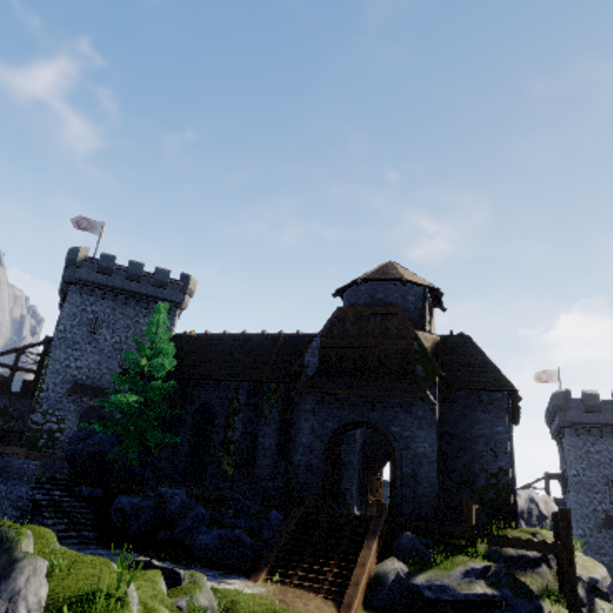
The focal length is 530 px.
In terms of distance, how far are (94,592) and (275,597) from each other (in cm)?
683

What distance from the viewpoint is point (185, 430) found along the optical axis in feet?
98.8

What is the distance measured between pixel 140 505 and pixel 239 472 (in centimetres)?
744

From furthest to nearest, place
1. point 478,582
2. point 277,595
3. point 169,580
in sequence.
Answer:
1. point 478,582
2. point 277,595
3. point 169,580

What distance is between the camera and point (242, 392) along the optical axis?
29.6 m

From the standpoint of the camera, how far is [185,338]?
33.7 meters

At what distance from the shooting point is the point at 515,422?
29.7 metres

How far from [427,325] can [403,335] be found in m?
4.68

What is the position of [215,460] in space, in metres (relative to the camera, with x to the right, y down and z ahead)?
(-4.84, 8.01, 28.99)

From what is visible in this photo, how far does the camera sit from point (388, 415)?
23980mm

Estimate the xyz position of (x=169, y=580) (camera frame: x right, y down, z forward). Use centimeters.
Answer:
(-339, 664, 1375)

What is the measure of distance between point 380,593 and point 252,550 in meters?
4.59

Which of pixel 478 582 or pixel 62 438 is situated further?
pixel 62 438

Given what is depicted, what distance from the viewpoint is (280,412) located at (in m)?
28.5

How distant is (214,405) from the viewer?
30.1 meters

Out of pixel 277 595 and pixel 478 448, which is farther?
pixel 478 448

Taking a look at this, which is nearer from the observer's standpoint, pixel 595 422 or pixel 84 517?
pixel 84 517

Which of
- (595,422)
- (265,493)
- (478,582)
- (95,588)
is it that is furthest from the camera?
(595,422)

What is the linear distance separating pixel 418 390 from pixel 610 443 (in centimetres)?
3823

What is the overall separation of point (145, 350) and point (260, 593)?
53.5ft

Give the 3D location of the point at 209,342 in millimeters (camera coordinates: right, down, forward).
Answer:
(-6020, 2122, 32883)

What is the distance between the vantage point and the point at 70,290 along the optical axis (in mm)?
46314

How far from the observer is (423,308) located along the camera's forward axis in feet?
97.0
